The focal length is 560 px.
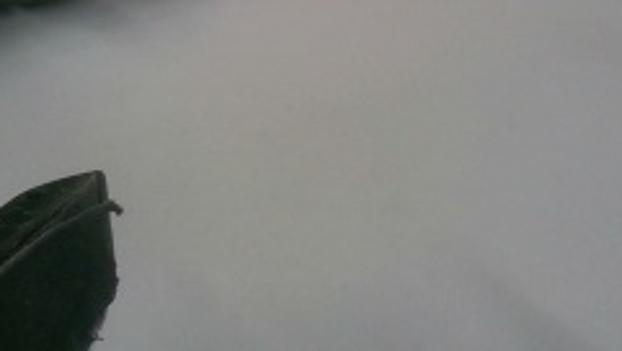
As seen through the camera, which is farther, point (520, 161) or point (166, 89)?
point (166, 89)

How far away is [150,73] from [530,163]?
0.211 metres

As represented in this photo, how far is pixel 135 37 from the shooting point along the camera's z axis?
0.360 meters

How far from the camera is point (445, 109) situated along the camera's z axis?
0.271 metres

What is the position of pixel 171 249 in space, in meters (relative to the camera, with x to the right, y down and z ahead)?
(-0.052, 0.028, 0.214)

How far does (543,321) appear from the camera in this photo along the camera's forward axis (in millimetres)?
176

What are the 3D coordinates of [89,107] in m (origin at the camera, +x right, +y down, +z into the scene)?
(-0.117, -0.036, 0.299)

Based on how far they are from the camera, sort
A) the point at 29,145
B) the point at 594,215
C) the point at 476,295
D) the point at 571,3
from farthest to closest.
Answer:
1. the point at 571,3
2. the point at 29,145
3. the point at 594,215
4. the point at 476,295

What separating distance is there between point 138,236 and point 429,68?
0.175 metres

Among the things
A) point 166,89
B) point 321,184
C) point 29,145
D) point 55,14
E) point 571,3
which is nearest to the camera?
point 321,184

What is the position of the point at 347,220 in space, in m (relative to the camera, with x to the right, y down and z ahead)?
(0.014, 0.017, 0.218)

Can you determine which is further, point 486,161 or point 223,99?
point 223,99

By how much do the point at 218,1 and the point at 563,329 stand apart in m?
0.315

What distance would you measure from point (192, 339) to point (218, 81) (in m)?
0.165

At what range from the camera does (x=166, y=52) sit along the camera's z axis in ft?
1.115

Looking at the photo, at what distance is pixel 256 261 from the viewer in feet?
0.674

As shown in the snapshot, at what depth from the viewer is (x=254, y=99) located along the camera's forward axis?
291mm

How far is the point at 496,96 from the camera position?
27.7cm

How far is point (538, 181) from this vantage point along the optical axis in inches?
8.88

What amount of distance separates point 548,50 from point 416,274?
18.3cm

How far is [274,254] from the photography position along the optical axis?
0.208m

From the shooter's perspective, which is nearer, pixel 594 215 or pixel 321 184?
pixel 594 215

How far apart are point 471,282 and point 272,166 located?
100 millimetres
